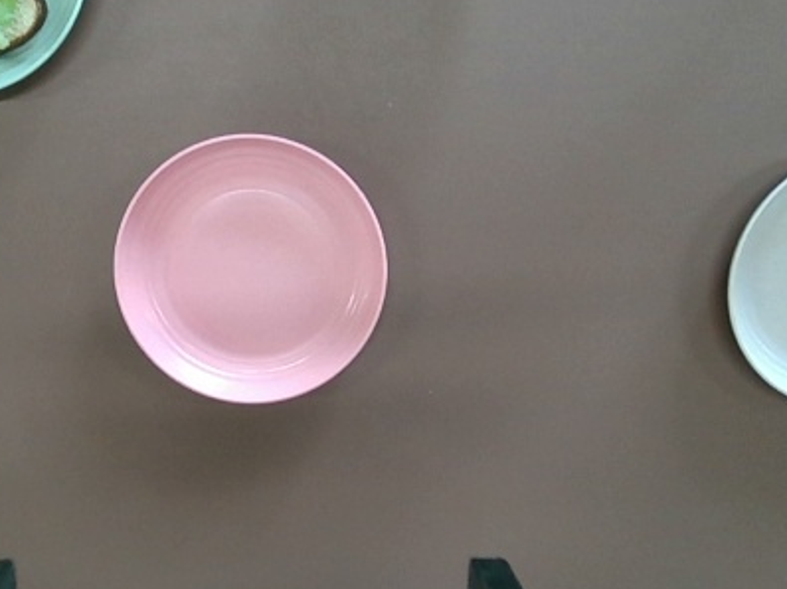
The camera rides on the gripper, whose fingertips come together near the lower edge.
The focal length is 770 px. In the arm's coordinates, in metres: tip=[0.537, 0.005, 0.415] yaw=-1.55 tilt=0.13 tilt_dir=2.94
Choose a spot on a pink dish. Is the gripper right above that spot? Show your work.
Pink dish: at (252, 265)
Where the gripper would land: (294, 251)
Offset right in the picture ≈ -0.031 m
Offset up in the picture ≈ -0.010 m
Picture right, in the arm's axes = (cos(yaw), sin(yaw)) = (cos(-1.55), sin(-1.55)) = (0.021, -1.000)
Picture up, in the arm's axes = (-sin(yaw), cos(yaw)) = (1.000, 0.021)
Move = offset right × picture right + offset up × picture up = -0.031 × (0.021, -1.000) + (-0.010) × (1.000, 0.021) = (-0.011, 0.031) m
Target = tip + move = (0.537, 0.005) + (-0.011, 0.031) = (0.526, 0.036) m
Distance to move = √((-0.011)² + 0.031²) = 0.033 m
Lined up (within 0.02 m)? 0.033 ≥ 0.02, so no
